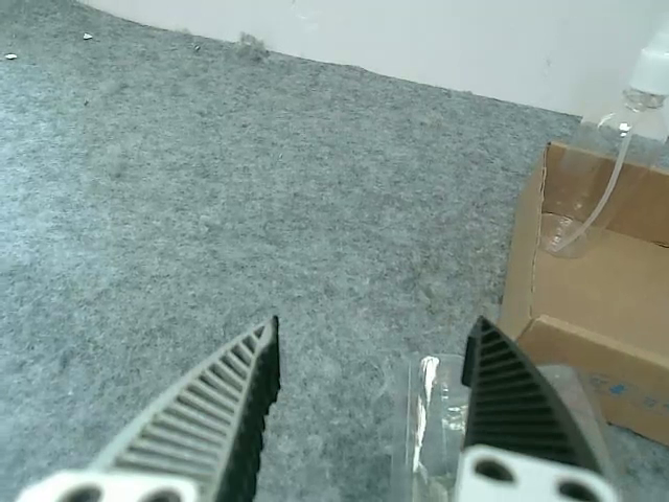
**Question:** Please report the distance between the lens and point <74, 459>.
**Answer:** Estimated at 22.6 centimeters.

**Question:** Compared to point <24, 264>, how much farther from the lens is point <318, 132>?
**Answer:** Around 12.7 centimeters, I think.

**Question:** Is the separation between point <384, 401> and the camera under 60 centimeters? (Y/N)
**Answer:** Y

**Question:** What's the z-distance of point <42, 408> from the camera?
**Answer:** Close to 24.1 centimeters.

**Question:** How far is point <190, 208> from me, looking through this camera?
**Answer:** I'd say 34.6 centimeters.

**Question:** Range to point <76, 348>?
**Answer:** About 26.5 centimeters from the camera.

